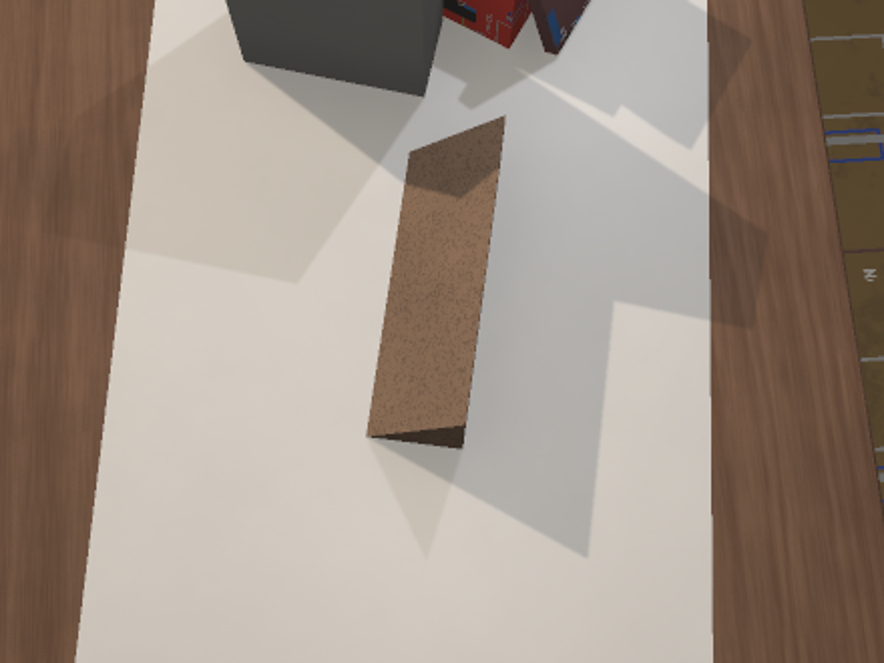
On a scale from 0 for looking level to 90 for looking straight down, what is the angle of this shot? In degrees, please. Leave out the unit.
73
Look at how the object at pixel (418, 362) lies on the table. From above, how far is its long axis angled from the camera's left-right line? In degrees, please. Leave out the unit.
82
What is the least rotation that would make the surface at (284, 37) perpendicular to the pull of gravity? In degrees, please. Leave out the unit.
90
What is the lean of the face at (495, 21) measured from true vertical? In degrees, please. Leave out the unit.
0
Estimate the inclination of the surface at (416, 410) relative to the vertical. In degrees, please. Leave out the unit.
41
